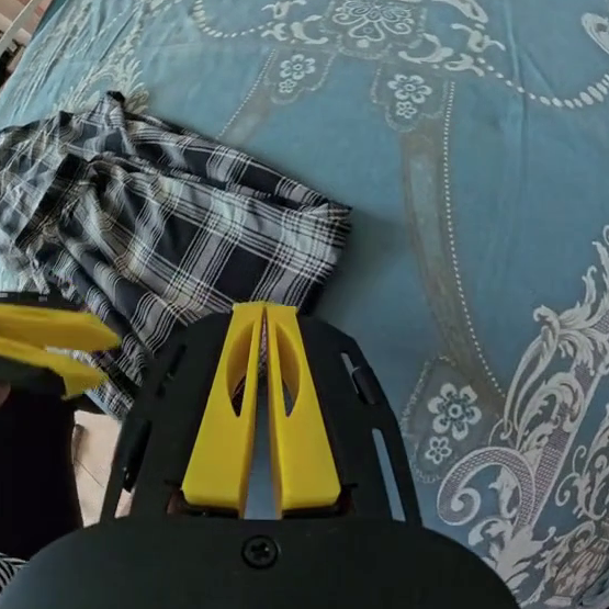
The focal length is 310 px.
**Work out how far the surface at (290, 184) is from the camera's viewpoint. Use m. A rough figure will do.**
0.19 m.

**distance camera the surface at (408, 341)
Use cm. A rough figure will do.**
18 cm.

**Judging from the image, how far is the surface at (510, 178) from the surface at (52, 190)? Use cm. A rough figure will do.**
42 cm.

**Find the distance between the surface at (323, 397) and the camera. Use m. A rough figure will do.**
0.08 m.

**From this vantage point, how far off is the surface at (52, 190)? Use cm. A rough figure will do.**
25 cm.

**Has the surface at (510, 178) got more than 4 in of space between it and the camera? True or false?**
True.

